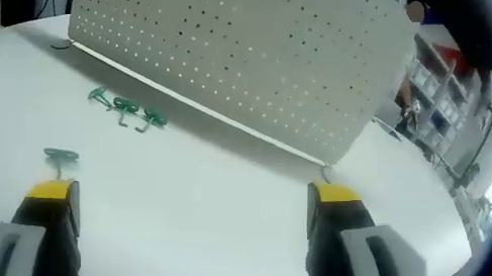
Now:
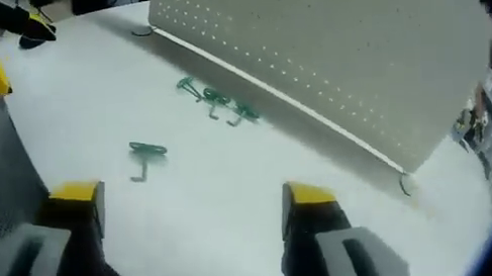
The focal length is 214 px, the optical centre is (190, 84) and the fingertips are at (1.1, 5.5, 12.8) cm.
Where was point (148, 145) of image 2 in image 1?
[61, 150]
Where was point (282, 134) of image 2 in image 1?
[190, 138]
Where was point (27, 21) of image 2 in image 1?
out of view
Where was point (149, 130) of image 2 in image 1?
[63, 136]
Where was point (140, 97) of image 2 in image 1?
[55, 107]
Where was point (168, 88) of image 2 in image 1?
[80, 98]
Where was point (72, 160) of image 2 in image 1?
out of view
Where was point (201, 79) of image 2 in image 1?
[113, 90]
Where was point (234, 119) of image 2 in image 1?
[143, 126]
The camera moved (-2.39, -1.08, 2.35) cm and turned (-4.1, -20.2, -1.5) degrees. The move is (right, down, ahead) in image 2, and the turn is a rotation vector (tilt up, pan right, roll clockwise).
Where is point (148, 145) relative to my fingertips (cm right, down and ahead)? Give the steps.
Same point in image 1: (61, 150)
Lens distortion: too large to triangulate
Depth by eye ≈ 23.7 cm
Right of the camera ≈ -4.9 cm
Down from the camera ≈ 7.0 cm
Offset = (right, down, depth) − fingertips = (-4.9, 7.0, 23.7) − (1.1, 5.5, 12.8) = (-6.0, 1.5, 10.9) cm
Between the fingers? no
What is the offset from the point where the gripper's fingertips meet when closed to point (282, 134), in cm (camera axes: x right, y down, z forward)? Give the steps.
Same point in image 1: (190, 138)
Lens distortion: too large to triangulate
Depth by eye ≈ 30.2 cm
Right of the camera ≈ 14.1 cm
Down from the camera ≈ 7.8 cm
Offset = (right, down, depth) − fingertips = (14.1, 7.8, 30.2) − (1.1, 5.5, 12.8) = (13.0, 2.3, 17.4) cm
Between the fingers? no
